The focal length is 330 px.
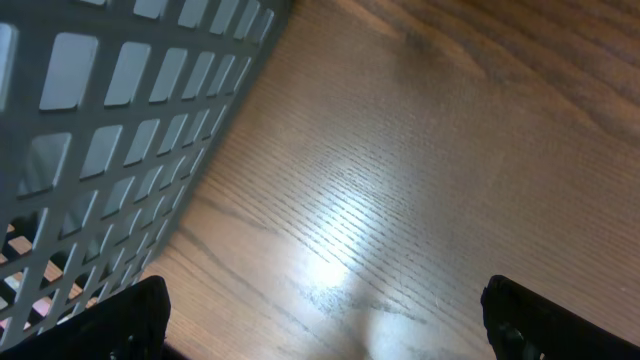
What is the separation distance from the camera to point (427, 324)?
26.3 centimetres

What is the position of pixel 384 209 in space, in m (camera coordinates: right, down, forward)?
(0.047, 0.022, 0.251)

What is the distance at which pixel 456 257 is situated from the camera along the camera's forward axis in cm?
24.3

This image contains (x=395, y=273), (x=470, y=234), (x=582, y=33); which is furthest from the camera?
(x=395, y=273)

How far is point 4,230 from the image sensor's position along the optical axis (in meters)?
0.11

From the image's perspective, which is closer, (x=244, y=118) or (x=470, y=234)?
(x=470, y=234)

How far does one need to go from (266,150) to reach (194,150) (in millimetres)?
58

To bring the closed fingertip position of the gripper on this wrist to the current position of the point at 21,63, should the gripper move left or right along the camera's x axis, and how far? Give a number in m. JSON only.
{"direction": "left", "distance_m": 0.077}

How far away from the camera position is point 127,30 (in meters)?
0.11

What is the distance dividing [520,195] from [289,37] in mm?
199

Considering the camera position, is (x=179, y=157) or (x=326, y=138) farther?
(x=326, y=138)

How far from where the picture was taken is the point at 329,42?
234 millimetres

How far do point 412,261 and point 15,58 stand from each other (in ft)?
0.81

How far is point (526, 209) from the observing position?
22.1 centimetres

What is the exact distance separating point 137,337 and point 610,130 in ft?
0.86

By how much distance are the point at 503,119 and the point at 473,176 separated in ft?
0.14

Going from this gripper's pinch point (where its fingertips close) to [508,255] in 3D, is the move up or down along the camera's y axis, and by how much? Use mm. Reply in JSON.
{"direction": "down", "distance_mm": 20}

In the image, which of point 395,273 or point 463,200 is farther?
point 395,273

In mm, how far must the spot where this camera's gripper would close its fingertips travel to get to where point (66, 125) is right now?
101

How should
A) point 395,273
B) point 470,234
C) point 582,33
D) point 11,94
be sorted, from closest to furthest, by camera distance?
point 11,94 → point 582,33 → point 470,234 → point 395,273

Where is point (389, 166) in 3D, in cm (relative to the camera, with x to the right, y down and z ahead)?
(4.9, -1.1, 24.2)

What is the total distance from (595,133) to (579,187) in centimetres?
3.5

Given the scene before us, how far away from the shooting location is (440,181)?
0.23 meters

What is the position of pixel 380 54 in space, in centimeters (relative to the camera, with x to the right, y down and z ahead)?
(3.9, -8.8, 22.6)

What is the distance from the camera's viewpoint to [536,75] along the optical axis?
202 mm

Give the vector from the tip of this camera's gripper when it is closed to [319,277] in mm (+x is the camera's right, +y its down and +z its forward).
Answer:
(-3, 50, 187)

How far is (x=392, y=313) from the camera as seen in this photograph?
27.0cm
